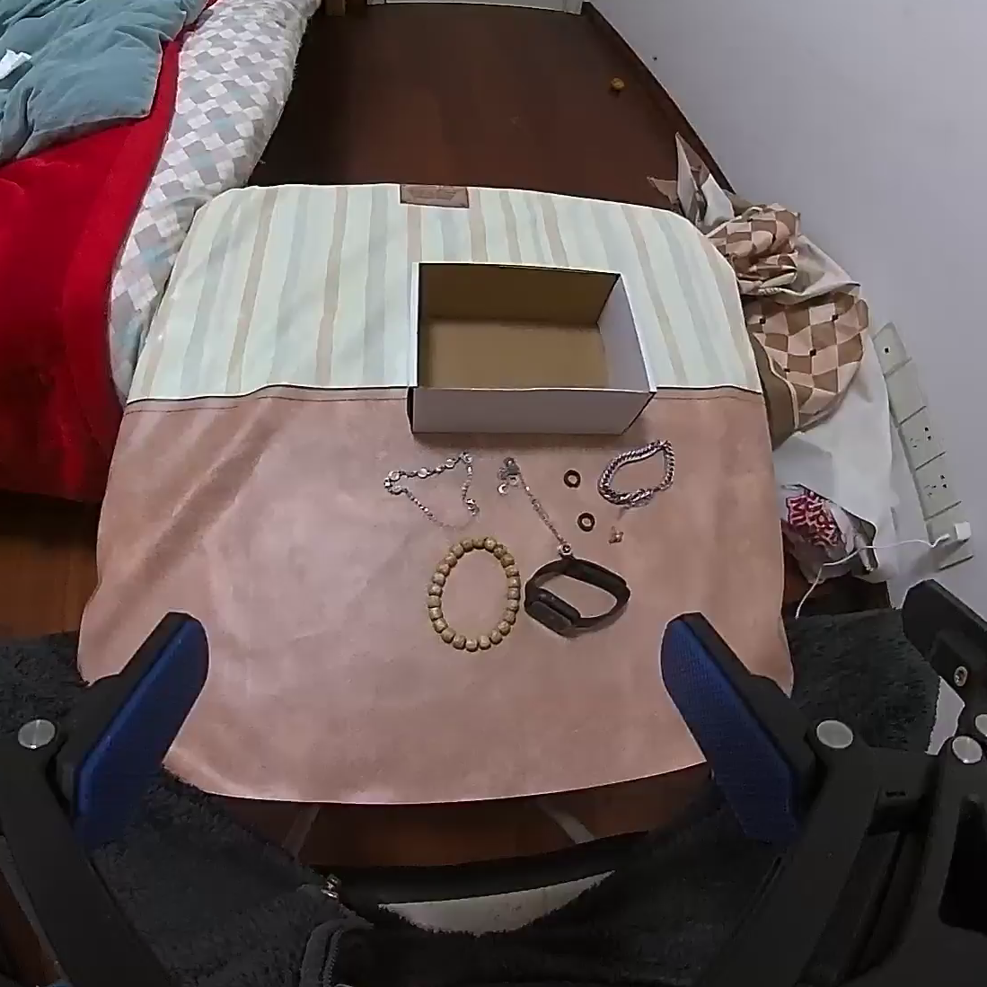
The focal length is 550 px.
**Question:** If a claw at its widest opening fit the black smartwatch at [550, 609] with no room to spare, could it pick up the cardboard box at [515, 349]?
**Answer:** no

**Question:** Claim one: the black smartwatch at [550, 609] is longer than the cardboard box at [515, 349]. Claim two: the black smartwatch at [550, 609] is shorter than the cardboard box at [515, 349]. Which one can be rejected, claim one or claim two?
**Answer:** claim one

